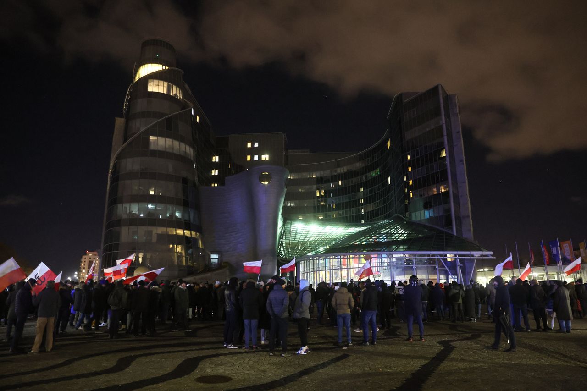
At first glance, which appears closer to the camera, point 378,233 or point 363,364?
point 363,364

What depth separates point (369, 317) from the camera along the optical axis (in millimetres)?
12781

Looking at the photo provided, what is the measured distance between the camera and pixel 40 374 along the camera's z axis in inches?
325

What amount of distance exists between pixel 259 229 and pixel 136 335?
136ft

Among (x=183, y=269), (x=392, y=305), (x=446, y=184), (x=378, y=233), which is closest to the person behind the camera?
(x=392, y=305)

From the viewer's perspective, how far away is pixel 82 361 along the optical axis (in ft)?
31.7

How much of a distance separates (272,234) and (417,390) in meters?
49.6

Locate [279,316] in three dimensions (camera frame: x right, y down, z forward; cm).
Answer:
(-38, 316, 1112)

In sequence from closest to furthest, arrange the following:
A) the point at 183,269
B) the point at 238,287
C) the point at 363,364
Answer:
the point at 363,364, the point at 238,287, the point at 183,269

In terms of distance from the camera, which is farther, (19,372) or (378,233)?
(378,233)

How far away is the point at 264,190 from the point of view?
56.5m

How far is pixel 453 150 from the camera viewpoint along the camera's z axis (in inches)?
2763

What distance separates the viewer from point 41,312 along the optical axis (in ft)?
36.4

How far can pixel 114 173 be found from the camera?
57.6 meters

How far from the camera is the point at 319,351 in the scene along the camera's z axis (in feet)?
37.9

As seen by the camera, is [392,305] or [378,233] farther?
[378,233]

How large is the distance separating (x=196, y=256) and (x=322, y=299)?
3954cm

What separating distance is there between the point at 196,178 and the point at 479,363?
57.4m

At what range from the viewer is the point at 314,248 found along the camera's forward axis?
50688mm

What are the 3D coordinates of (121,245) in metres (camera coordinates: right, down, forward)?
(-21.09, 6.07, 52.03)

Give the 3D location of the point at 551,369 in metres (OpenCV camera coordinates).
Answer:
(5.20, 3.51, 8.59)

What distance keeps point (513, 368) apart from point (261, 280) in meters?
47.8

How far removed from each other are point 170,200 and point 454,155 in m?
45.4
